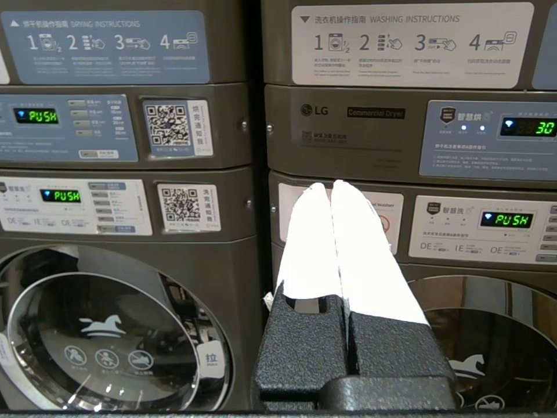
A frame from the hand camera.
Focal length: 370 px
(1) Depth to point (289, 134), please. In centimetres, please. Reply in plain English.
Solution: Point (289, 134) lies at roughly 55.6 centimeters from the camera.
(2) How far is point (539, 281) from me, looking through this camera, in centimetres? Reply in plain English.
Solution: The distance between the lens and point (539, 281) is 57.1 centimeters.
(3) Depth check: is point (14, 155) in front of point (376, 46) from the camera's point of view?
Solution: no
